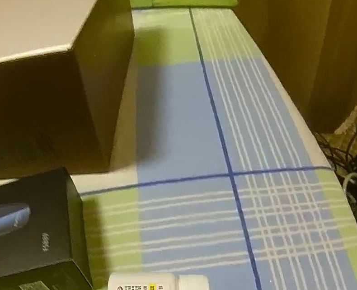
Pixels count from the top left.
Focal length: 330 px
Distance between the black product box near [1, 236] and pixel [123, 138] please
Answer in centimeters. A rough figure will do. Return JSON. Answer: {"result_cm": 15}
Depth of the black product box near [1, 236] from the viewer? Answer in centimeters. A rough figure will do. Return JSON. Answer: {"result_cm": 19}
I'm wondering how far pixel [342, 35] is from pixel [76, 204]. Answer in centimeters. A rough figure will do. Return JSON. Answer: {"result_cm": 72}
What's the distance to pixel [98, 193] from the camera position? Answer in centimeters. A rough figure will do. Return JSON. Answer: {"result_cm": 26}
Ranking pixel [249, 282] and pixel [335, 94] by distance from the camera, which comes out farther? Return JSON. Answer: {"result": "pixel [335, 94]"}
